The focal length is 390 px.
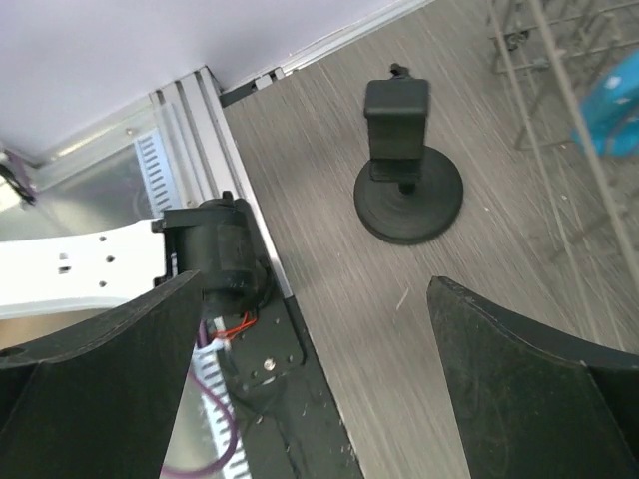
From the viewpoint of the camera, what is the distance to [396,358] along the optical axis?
37.4cm

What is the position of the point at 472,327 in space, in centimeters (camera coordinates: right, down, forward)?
(4.2, 2.4, 10.7)

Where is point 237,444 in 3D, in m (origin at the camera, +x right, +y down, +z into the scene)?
(-0.082, 0.202, 0.382)

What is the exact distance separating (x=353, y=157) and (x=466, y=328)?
35.4cm

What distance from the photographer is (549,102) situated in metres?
0.407

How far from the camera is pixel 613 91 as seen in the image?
23.4 cm

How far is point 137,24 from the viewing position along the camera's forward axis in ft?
1.488

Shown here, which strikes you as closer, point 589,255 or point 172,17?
point 589,255

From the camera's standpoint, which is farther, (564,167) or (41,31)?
(41,31)

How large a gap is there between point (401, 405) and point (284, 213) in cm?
23.4

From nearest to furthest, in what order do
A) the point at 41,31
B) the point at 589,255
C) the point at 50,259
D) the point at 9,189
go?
the point at 50,259
the point at 589,255
the point at 41,31
the point at 9,189

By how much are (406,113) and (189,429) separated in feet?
1.216

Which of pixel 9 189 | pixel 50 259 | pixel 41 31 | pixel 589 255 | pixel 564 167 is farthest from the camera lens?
pixel 9 189

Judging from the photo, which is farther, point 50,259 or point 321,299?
point 321,299

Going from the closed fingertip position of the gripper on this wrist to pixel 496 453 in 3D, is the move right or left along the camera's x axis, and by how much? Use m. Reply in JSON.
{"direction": "right", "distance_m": 0.045}

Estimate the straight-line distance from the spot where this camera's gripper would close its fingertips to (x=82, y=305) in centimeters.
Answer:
21.3

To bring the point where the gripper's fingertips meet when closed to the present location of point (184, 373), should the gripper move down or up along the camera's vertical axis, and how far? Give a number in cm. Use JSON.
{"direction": "down", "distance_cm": 2.8}

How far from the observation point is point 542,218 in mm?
379

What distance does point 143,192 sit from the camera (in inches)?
19.57

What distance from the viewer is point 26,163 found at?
54.2 cm

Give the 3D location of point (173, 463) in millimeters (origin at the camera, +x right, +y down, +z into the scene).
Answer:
(-149, 227, 391)

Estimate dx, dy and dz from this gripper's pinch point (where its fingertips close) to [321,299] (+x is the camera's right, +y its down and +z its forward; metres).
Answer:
(0.004, 0.045, 0.258)

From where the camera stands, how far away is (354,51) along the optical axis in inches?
19.14

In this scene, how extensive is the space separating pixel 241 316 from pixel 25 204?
378 millimetres

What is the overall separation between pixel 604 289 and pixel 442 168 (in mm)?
184

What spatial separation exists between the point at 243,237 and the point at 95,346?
9.22 inches

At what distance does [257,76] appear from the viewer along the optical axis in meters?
0.543
